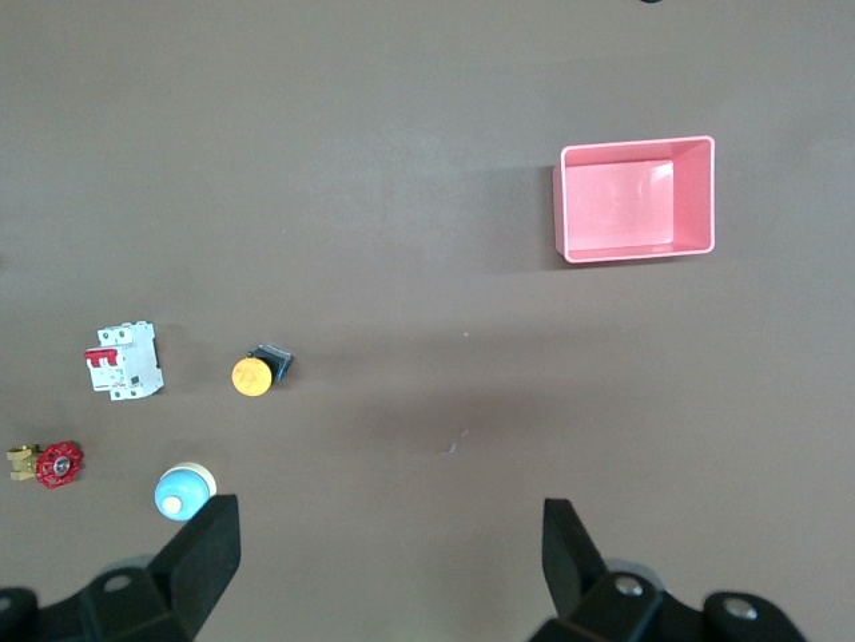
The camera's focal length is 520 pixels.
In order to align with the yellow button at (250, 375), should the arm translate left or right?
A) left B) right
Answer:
A)
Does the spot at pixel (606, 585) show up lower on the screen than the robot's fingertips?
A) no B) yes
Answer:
B)
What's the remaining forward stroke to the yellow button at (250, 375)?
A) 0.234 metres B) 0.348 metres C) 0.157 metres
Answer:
B)
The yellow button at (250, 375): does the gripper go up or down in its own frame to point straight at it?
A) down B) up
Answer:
A)
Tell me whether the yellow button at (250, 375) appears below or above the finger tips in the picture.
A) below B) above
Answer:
B)
